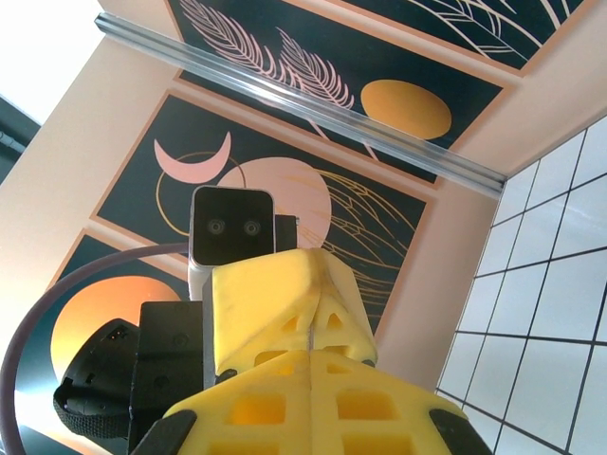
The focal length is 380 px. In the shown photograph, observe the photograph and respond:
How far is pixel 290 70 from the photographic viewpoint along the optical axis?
740 mm

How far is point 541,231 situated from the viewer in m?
0.507

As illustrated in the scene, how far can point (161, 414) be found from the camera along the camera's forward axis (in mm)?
142

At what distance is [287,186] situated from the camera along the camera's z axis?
0.781 metres

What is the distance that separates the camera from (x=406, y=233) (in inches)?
29.98

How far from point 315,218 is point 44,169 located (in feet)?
1.869

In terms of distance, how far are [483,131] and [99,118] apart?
30.44 inches

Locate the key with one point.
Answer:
(310, 343)

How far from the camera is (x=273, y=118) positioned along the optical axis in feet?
2.660

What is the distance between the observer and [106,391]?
0.675 ft

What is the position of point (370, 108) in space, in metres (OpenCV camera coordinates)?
(0.134, -0.245, 0.746)

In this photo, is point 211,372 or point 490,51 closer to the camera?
point 211,372

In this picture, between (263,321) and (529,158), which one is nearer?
(263,321)

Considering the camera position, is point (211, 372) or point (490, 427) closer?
point (211, 372)

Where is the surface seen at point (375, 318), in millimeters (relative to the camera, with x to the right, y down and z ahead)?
(139, 169, 722)

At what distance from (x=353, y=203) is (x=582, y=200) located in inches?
15.90

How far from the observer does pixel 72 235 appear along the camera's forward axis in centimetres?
74.0

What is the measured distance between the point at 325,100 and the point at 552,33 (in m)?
0.423
